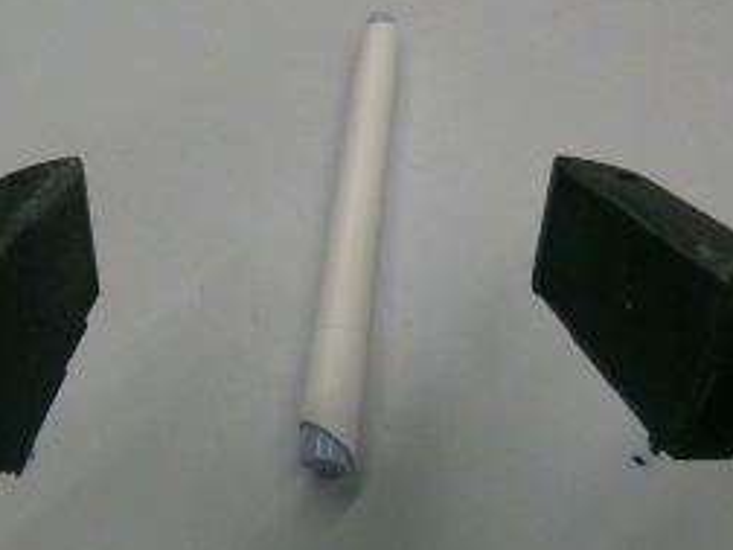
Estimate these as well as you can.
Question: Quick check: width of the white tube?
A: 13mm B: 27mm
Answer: A

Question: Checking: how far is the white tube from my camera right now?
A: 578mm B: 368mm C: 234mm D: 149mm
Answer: D

